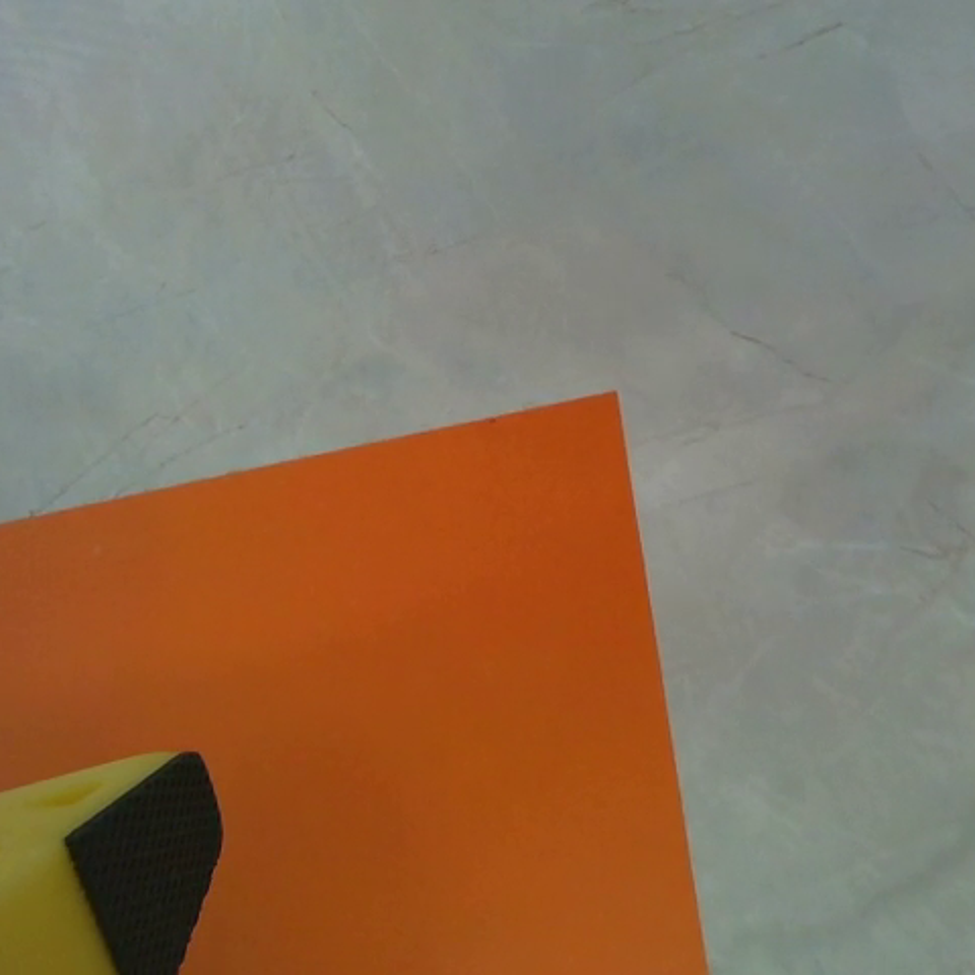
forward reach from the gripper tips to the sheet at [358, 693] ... 6.6 cm
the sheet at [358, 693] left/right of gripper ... left
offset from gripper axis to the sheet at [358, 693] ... 5.2 cm to the left, then 4.3 cm down
